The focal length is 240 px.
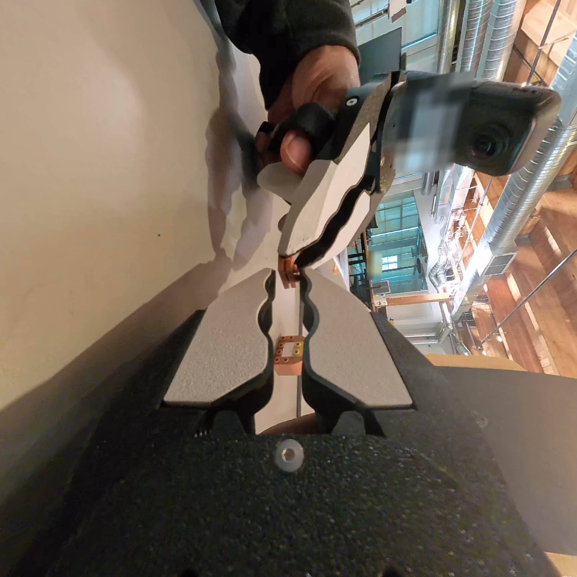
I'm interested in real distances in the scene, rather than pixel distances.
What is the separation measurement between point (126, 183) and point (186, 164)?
46 mm

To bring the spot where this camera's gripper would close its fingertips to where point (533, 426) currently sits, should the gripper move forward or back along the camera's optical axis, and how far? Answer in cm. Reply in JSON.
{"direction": "forward", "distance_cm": 33.3}

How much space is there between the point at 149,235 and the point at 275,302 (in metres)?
0.135

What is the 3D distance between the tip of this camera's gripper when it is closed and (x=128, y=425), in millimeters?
103

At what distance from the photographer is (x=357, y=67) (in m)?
0.179

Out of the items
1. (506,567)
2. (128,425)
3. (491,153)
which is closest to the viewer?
(506,567)

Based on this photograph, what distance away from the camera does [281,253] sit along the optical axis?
135mm

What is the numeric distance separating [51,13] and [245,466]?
0.506 ft

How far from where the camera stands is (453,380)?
20.97 inches

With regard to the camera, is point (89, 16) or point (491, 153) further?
point (491, 153)

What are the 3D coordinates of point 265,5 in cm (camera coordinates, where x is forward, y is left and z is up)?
(16.5, 1.6, 19.3)

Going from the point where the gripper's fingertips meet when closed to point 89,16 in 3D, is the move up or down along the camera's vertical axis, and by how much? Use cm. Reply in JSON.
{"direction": "up", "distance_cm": 9.9}

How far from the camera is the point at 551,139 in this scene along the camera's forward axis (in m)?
2.325

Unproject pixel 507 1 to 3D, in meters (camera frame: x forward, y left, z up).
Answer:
(3.052, -2.760, 3.621)

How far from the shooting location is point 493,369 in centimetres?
53.7

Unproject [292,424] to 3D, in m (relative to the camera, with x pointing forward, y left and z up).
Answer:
(0.166, -0.003, -0.093)

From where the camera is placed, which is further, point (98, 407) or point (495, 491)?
point (98, 407)

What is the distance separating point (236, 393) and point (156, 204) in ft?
0.321

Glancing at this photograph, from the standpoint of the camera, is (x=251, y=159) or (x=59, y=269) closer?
(x=59, y=269)

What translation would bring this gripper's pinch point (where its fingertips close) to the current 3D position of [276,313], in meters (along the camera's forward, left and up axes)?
(0.082, 0.011, -0.033)

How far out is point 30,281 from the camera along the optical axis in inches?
2.77

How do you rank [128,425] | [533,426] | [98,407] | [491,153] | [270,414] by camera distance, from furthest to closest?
[533,426] → [270,414] → [491,153] → [98,407] → [128,425]

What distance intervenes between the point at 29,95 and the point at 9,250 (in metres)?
0.051

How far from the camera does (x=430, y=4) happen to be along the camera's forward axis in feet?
15.891

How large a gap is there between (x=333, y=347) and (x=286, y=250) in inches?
2.73

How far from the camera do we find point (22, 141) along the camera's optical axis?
7.3cm

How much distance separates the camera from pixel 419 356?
0.077 metres
